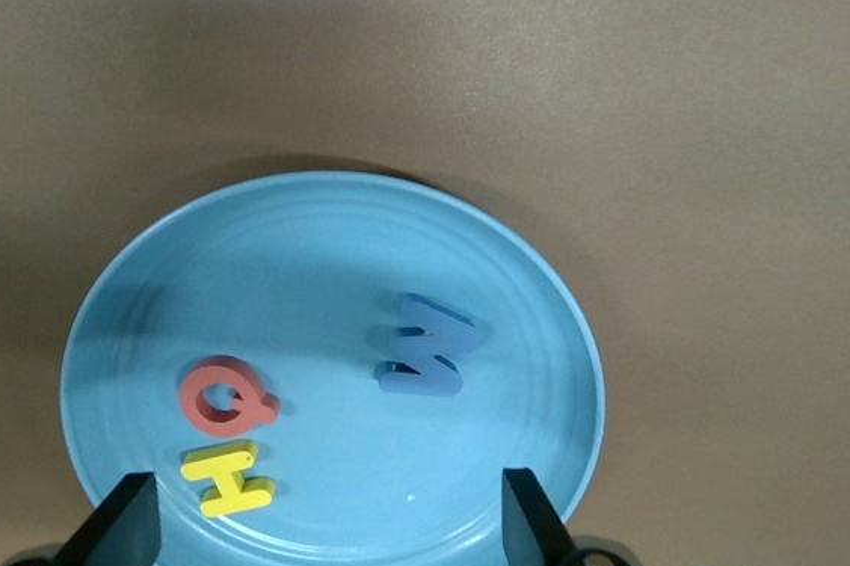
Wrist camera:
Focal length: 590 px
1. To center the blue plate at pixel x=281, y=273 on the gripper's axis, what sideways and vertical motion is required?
left by 2.1 cm / up by 5.0 cm
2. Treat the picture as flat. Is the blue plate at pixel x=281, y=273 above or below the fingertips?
above
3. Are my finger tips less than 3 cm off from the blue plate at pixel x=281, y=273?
nope
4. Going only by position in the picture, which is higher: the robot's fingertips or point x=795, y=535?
the robot's fingertips
